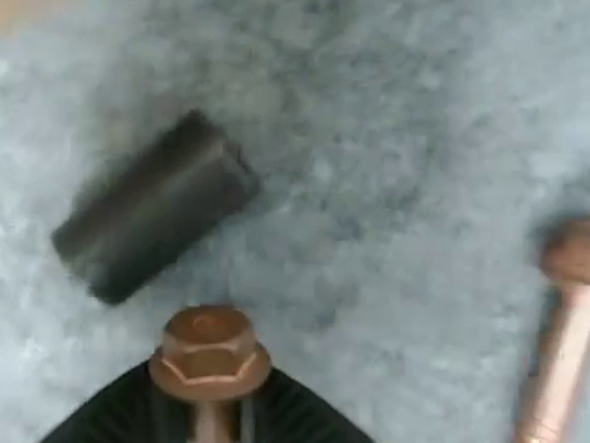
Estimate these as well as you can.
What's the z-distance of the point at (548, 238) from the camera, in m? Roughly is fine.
0.11 meters

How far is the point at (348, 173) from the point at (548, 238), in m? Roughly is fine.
0.03 meters

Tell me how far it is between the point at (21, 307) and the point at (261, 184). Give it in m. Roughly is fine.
0.05 meters

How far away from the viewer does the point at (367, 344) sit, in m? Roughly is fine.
0.12 meters

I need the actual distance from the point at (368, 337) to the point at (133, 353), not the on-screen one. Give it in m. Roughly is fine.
0.05 meters

